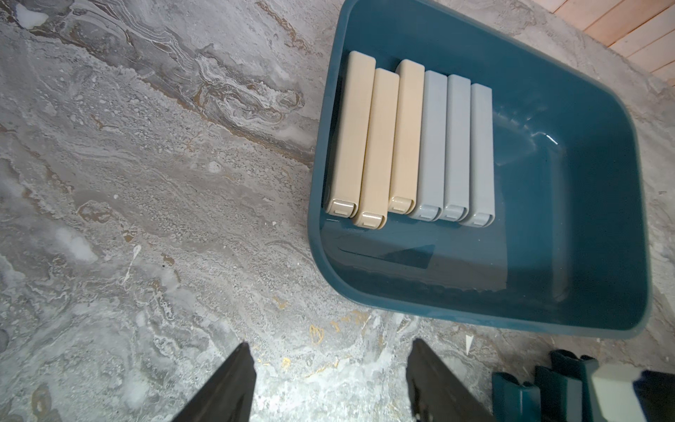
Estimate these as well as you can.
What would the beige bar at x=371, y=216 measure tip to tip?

~14.1 cm

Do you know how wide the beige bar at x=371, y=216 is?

~2.5 cm

